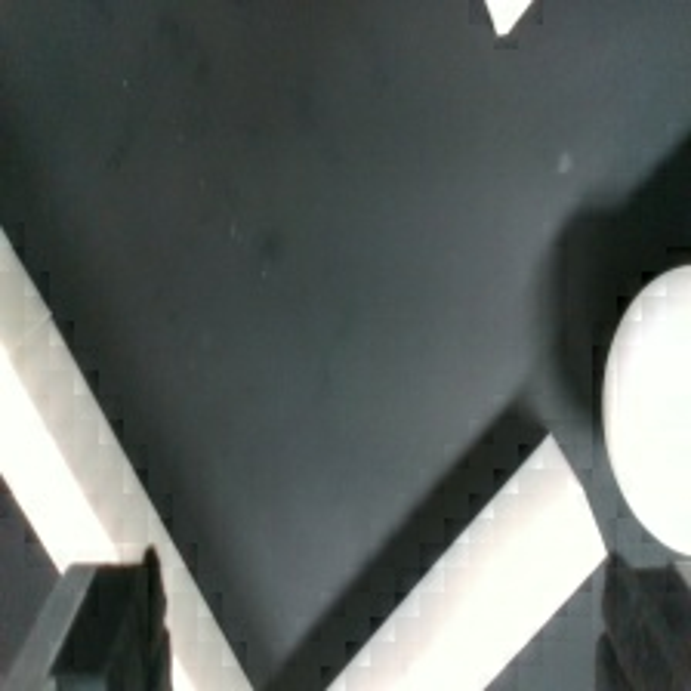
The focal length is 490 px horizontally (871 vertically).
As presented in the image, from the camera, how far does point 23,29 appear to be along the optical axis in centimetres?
18.1

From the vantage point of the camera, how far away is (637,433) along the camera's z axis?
0.570 feet

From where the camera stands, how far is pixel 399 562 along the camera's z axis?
0.22m

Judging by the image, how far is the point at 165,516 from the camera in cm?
21.5

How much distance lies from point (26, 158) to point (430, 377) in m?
0.17

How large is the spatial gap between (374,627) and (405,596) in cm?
1.7

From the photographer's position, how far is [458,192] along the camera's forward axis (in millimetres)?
197

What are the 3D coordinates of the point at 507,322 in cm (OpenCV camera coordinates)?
(6.6, -0.4, 20.7)

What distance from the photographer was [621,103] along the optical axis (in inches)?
7.59

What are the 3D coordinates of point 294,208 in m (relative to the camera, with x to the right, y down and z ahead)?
(-0.022, -0.030, 0.196)

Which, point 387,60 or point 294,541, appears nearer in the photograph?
point 387,60

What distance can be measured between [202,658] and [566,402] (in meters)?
0.17

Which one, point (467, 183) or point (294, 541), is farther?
point (294, 541)

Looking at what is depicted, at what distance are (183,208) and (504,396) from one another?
0.463 ft

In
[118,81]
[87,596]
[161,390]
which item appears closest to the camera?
[87,596]

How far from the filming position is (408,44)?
187 mm

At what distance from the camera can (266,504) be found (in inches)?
8.53
